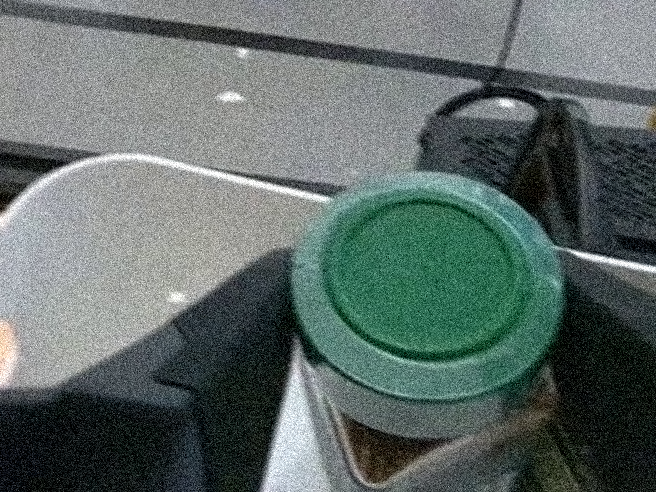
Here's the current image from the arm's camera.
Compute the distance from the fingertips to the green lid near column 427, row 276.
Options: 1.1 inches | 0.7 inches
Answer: 0.7 inches
